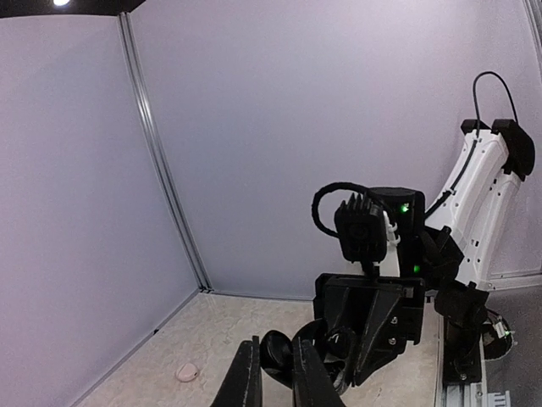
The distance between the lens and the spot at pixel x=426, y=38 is 18.9 in.
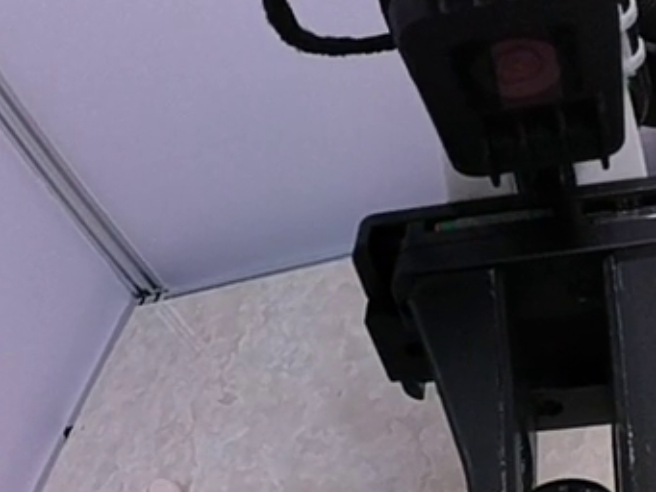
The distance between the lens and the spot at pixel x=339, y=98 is 27.8 in.
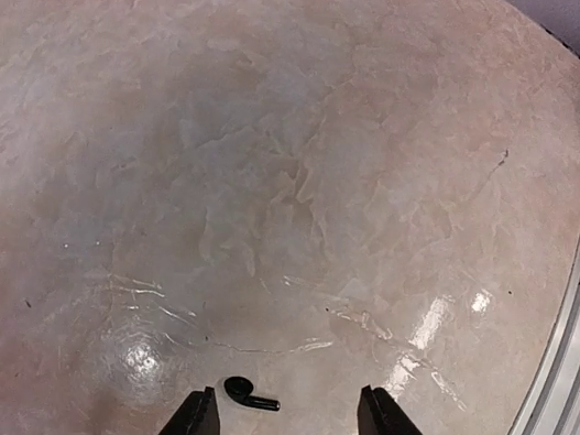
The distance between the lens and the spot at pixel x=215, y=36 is 11.3 in.
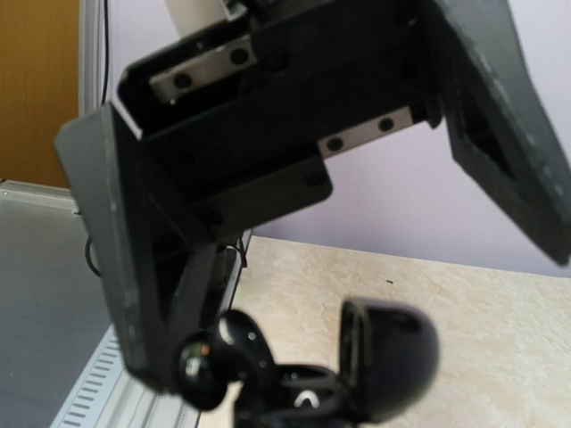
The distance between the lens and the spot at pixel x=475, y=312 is 24.7 in.
